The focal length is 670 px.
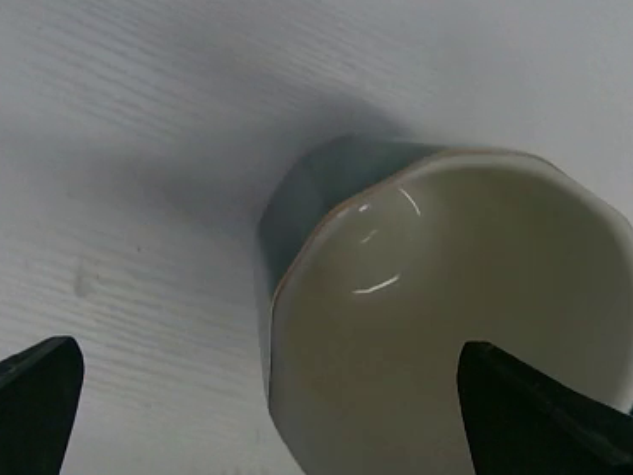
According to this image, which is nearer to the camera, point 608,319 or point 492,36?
point 608,319

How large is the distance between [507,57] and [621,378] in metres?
0.13

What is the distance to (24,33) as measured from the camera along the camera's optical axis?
0.21 meters

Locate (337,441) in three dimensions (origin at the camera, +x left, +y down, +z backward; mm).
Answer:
(-5, 45, -143)

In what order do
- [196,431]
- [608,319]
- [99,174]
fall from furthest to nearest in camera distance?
[196,431] → [99,174] → [608,319]

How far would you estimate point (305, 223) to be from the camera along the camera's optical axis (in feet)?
0.76

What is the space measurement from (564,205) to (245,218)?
0.397 ft

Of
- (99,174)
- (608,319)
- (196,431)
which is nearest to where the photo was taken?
(608,319)

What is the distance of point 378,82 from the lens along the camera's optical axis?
0.23 meters

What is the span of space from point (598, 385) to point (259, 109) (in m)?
0.14

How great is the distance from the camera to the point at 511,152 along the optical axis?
0.24m

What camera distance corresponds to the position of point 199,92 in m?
0.22

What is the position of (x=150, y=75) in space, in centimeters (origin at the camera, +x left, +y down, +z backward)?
(5.5, -5.3, -22.0)

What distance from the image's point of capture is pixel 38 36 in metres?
0.21

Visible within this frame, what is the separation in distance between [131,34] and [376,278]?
117 millimetres

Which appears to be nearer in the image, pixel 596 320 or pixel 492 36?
pixel 596 320

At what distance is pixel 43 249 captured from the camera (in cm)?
22.8

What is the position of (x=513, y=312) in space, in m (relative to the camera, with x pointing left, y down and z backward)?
(-0.058, 0.022, -0.197)

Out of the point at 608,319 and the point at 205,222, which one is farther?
the point at 205,222

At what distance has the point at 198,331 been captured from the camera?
0.24m

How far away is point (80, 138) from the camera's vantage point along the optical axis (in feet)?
0.73

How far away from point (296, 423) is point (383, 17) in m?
0.15
